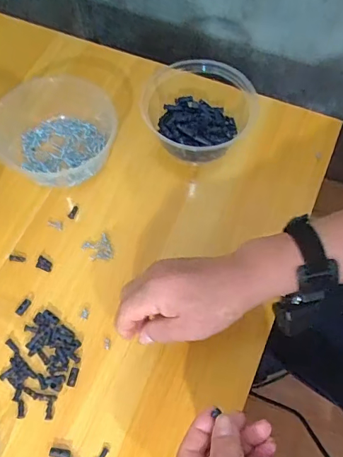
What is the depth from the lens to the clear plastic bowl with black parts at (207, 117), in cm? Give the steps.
Opposite edges: (143, 108), (254, 108)
Real span parallel to the image plane ~ 13.5 cm
Apparent span = 254 - 143 = 111 px
Focal length ~ 440 px
Depth = focal length * real span / apparent span = 440 * 13.5 / 111 = 53.5 cm
